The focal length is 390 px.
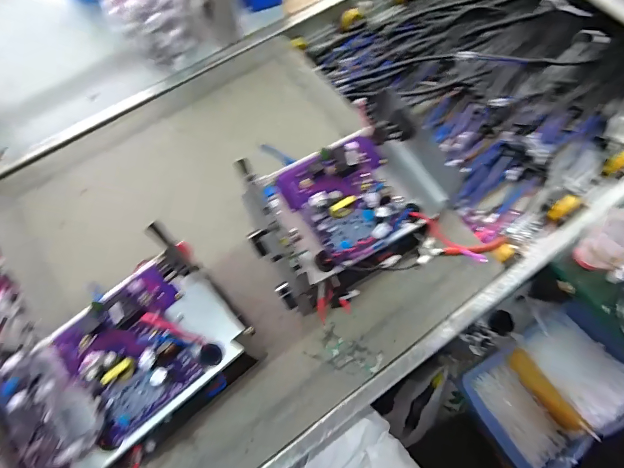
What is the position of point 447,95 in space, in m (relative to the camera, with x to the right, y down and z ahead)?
(0.258, -0.263, 0.739)

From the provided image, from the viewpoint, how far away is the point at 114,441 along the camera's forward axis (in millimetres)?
373

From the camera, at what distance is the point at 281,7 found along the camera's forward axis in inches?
30.54

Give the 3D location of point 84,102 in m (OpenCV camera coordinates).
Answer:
(-0.406, -0.236, 0.709)

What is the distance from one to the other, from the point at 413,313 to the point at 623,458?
2.995ft

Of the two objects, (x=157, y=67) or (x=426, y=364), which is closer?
(x=157, y=67)

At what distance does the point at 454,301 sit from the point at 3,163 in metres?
0.772

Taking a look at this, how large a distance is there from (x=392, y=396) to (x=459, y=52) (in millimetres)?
823

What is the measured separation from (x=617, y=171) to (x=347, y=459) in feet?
2.089

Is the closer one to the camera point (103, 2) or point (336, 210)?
point (336, 210)

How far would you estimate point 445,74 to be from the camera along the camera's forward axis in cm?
78.3

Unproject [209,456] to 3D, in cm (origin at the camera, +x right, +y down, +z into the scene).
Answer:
(-13.0, 28.3, 48.7)

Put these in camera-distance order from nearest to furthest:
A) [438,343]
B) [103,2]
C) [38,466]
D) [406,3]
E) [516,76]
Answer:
[38,466] → [438,343] → [103,2] → [516,76] → [406,3]

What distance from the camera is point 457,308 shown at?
0.535m

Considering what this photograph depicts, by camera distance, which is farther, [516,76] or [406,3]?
[406,3]

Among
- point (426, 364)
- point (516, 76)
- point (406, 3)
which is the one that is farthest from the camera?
point (426, 364)

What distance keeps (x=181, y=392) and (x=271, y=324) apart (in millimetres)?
180

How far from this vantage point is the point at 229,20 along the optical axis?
28.66 inches

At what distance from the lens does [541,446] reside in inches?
21.52

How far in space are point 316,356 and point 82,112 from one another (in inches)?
23.39

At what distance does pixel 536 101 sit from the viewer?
73.5 centimetres

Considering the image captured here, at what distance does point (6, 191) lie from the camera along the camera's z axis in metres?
0.665

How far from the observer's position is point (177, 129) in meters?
0.711
